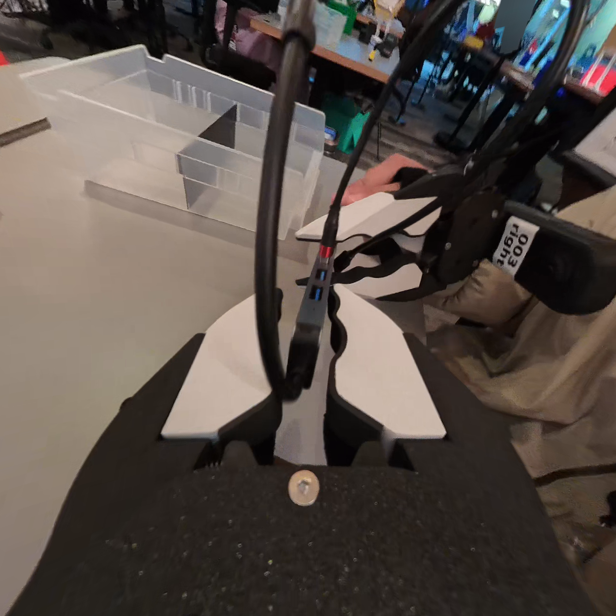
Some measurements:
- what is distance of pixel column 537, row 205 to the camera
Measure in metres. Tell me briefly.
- I'd say 2.469 metres.
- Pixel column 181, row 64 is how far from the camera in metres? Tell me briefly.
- Maybe 0.379 metres.
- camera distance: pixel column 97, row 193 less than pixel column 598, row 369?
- No
